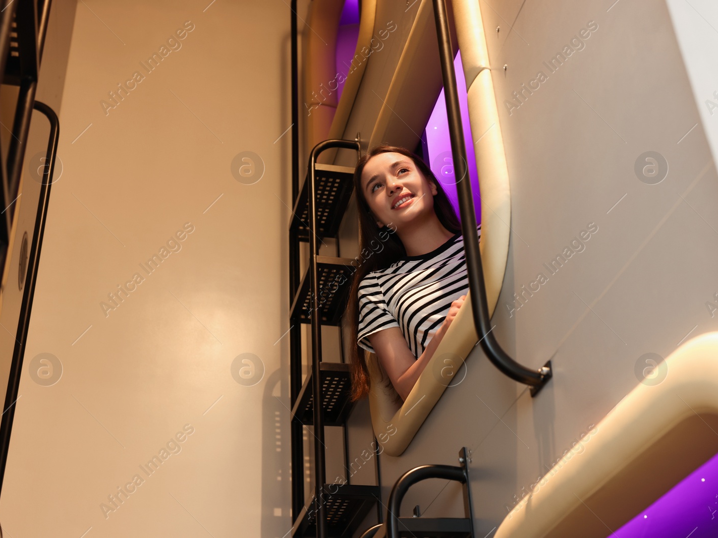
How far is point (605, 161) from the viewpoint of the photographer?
1148mm

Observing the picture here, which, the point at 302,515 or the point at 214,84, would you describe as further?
the point at 214,84

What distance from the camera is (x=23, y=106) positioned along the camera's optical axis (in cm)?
119

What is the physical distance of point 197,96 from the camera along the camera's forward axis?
11.4ft

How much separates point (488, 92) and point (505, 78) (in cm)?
6

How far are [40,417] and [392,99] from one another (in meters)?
1.72

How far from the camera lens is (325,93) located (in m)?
3.39

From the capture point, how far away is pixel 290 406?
9.43ft

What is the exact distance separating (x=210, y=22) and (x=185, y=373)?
194cm

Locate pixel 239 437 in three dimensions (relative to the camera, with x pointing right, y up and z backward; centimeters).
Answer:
(-46, -65, -276)

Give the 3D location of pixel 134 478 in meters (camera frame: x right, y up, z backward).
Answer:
(-0.81, -0.76, -2.57)

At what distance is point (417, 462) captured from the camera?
195 cm

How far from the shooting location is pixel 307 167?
9.77 ft

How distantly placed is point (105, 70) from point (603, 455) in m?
3.14

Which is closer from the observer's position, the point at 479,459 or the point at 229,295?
the point at 479,459

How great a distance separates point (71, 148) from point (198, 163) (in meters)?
0.56

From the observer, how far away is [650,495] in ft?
3.37

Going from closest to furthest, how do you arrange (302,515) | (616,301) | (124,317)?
(616,301), (302,515), (124,317)

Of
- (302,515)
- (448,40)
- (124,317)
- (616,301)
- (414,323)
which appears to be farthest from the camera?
(124,317)

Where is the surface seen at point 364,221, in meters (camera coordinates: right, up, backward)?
(0.02, 0.16, -2.33)

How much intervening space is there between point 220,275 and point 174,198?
1.42 feet

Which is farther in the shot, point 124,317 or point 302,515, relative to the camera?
point 124,317

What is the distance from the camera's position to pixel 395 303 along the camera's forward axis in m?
2.07
